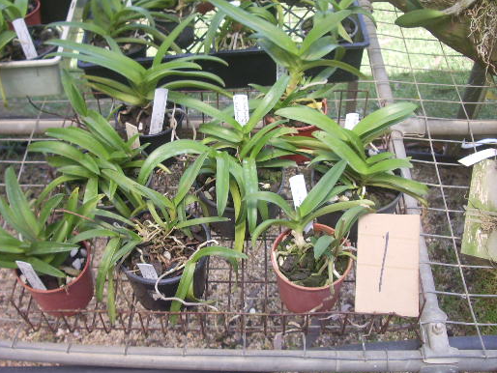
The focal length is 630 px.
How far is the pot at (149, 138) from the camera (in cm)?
102.7
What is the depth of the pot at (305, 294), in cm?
83.3
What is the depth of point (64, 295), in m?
0.809
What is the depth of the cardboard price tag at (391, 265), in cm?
79.3
